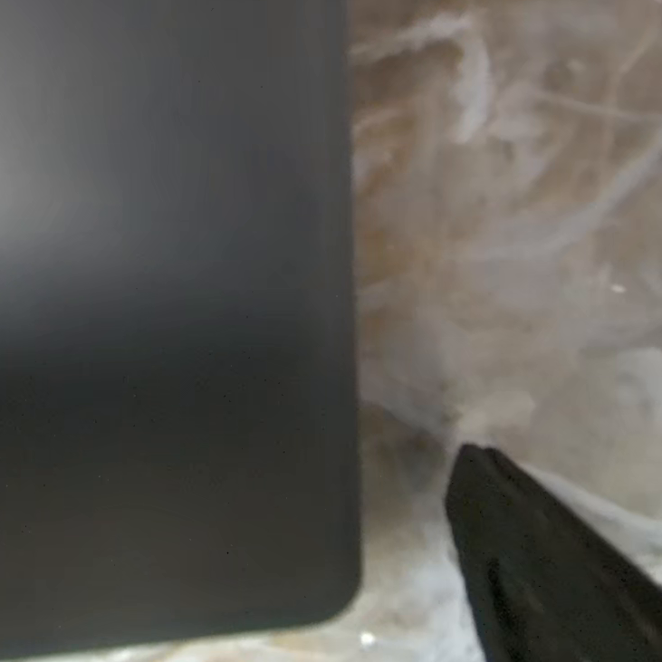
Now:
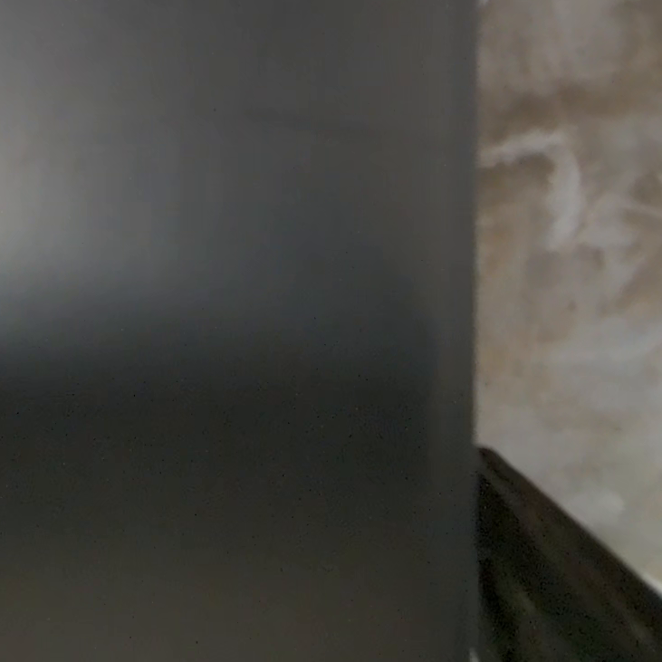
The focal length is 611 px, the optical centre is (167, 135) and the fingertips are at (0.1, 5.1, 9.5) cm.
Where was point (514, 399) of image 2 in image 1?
[425, 299]
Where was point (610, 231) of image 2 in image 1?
[520, 122]
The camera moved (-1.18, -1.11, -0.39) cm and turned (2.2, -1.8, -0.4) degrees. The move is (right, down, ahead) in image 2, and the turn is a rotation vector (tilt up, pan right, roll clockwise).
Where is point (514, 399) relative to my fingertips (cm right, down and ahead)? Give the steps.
Match in image 1: (425, 299)
Lens distortion: small, but non-square pixels can throw off triangulation
Estimated depth ~ 9.4 cm
Right of the camera ~ 5.4 cm
Down from the camera ~ 3.8 cm
Offset = (right, down, depth) - fingertips = (5.4, 3.8, 9.4) - (0.1, 5.1, 9.5) = (5.3, -1.3, -0.1) cm
Between the fingers? no
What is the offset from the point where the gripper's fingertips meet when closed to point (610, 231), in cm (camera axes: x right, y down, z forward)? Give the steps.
Match in image 1: (520, 122)
Lens distortion: small, but non-square pixels can throw off triangulation
Estimated depth ~ 8.8 cm
Right of the camera = (x - centre x) * depth / focal length = (610 - 167) * 8.8 / 611 = 6.4 cm
Down from the camera = (y - centre y) * depth / focal length = (231 - 135) * 8.8 / 611 = 1.4 cm
Offset = (right, down, depth) - fingertips = (6.4, 1.4, 8.8) - (0.1, 5.1, 9.5) = (6.3, -3.7, -0.7) cm
Between the fingers? no
